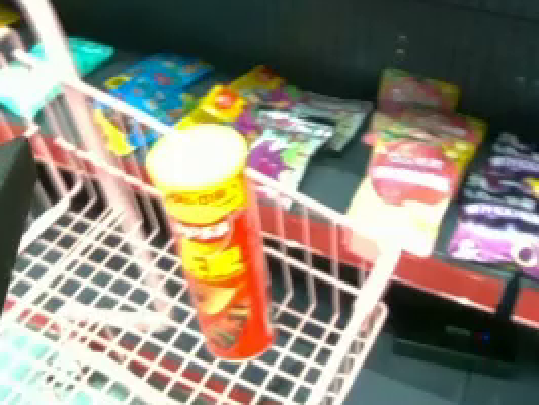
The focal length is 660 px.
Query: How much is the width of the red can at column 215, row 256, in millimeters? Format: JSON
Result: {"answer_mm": 62}
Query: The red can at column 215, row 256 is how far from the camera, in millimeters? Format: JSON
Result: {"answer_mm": 467}
